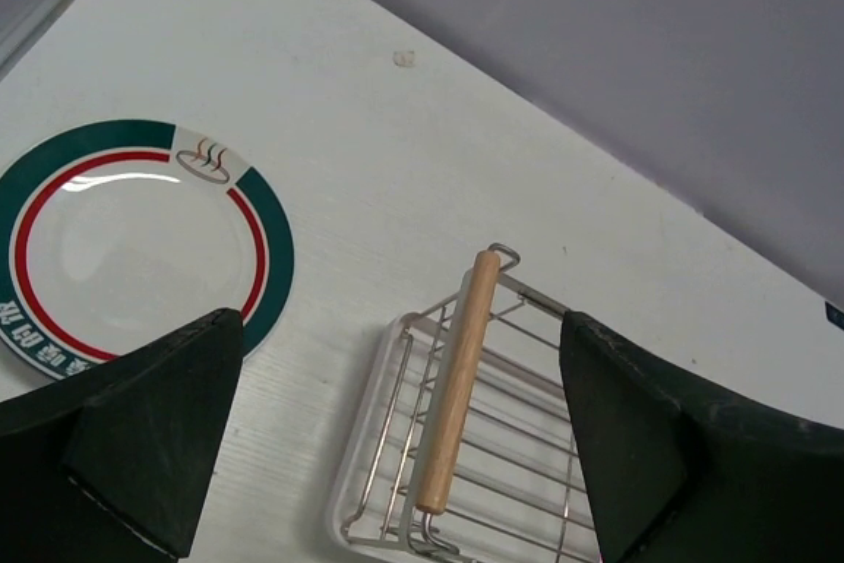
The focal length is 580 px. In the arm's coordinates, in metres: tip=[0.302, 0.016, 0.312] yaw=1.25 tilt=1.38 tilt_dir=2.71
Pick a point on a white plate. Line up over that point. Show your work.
White plate: pixel (123, 230)
Where the gripper would land: (196, 456)
Error right in the image ≈ -0.077 m
Error up in the image ≈ 0.143 m
Image right, in the arm's axes = (cos(yaw), sin(yaw)) = (cos(1.25), sin(1.25)) = (0.315, 0.949)
Image up, in the arm's axes = (-sin(yaw), cos(yaw)) = (-0.949, 0.315)
Move = error right × image right + error up × image up = -0.077 × (0.315, 0.949) + 0.143 × (-0.949, 0.315) = (-0.160, -0.028) m
New position = tip + move = (0.302, 0.016) + (-0.160, -0.028) = (0.142, -0.012) m
Length of the move = √((-0.160)² + (-0.028)²) = 0.162 m
Already lined up (within 0.02 m)? 0.162 ≥ 0.02, so no
